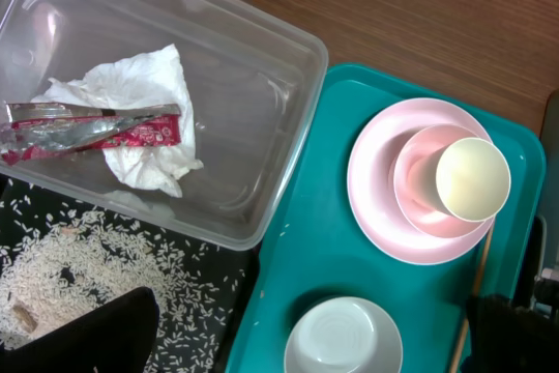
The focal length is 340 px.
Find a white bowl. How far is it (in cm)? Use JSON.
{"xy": [345, 338], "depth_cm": 37.4}
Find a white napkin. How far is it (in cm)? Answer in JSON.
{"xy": [140, 82], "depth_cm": 31.9}
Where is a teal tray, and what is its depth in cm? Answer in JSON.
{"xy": [322, 262], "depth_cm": 37.5}
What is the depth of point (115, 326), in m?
0.08
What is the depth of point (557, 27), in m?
0.44
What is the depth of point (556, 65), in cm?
43.4
